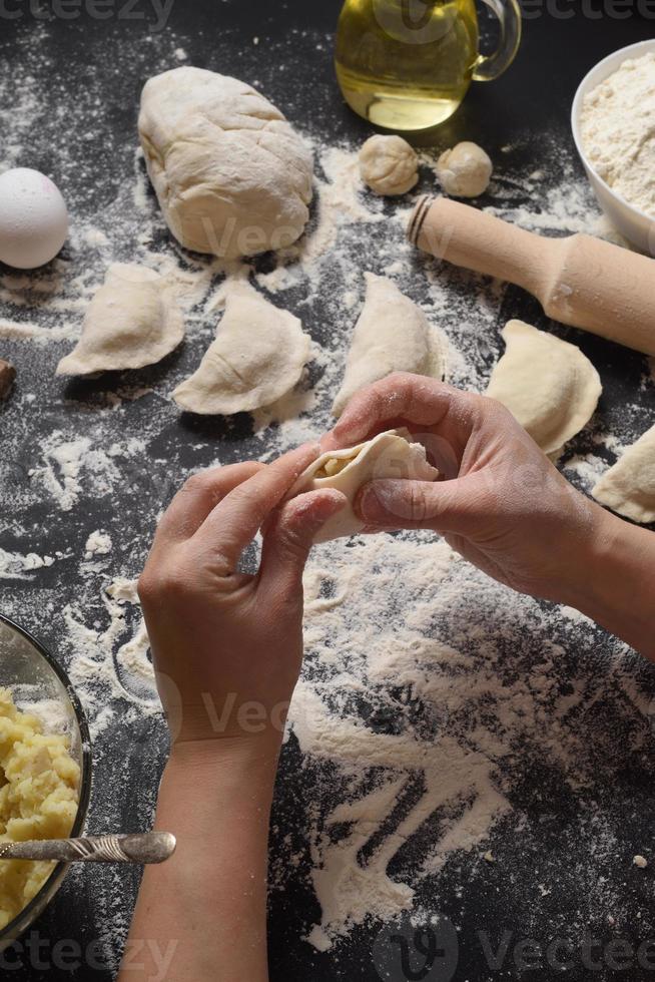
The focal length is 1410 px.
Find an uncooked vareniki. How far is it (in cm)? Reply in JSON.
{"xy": [363, 471], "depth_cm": 64.2}
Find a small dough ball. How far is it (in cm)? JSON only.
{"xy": [389, 165], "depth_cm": 84.2}
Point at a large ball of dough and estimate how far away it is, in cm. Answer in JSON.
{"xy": [224, 163], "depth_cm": 80.9}
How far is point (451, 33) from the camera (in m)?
0.827
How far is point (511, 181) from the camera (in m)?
0.871
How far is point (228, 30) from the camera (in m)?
0.933
